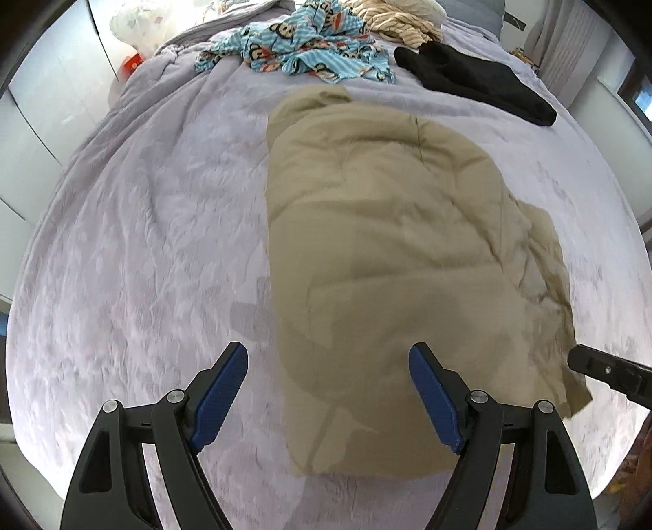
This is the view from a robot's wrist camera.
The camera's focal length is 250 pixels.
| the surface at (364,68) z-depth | 14.9 in |
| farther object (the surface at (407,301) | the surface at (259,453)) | The surface at (259,453) |
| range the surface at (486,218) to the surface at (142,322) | 13.1 in |
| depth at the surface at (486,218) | 5.7 in |
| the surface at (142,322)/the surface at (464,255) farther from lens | The surface at (142,322) |
